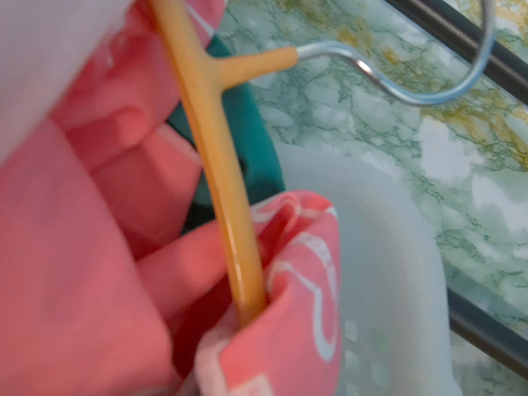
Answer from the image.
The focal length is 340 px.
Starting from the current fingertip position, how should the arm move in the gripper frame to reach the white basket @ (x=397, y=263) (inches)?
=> right by 1.8 in, up by 0.3 in, forward by 1.4 in
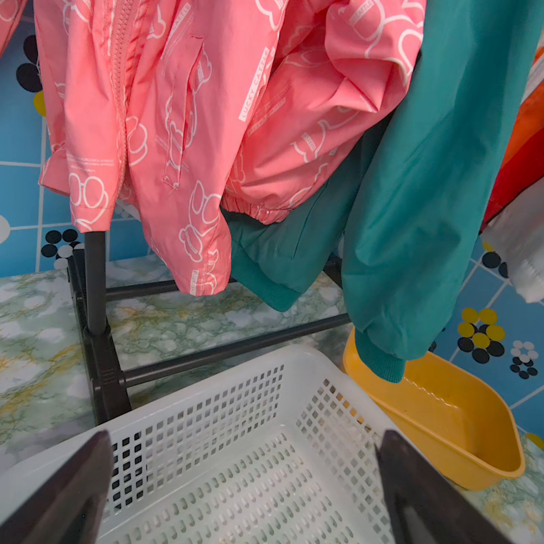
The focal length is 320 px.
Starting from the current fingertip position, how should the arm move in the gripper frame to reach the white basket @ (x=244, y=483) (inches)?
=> right by 0.2 in, down by 11.2 in, forward by 6.2 in
